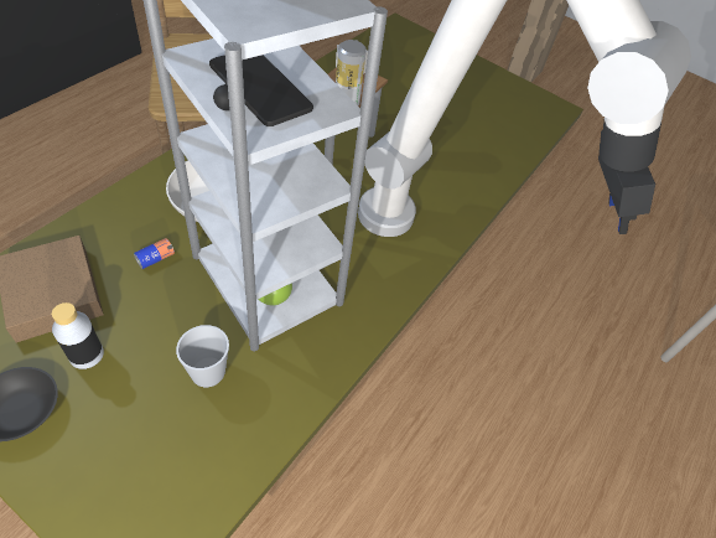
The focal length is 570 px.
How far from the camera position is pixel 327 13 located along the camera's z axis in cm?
58.8

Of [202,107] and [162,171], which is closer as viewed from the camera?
[202,107]

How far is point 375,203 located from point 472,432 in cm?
84.6

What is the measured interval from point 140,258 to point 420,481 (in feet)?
3.168

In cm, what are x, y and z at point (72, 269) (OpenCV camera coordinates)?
(-48.0, 0.0, 100.4)

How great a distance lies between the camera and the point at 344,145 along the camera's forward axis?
1.325 metres

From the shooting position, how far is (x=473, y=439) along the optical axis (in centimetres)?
165.6

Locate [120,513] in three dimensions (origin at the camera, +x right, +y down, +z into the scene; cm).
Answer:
(-32.5, 33.5, 83.5)

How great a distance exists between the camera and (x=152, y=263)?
106.7cm

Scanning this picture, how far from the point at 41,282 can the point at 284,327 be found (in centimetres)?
40.2

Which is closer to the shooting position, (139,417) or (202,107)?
(202,107)

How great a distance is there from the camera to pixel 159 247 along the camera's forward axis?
3.493ft

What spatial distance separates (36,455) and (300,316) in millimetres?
430

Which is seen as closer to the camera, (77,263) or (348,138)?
(77,263)

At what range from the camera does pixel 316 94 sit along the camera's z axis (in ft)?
2.391

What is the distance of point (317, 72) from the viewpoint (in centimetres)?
75.7

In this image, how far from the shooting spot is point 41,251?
101.9 centimetres
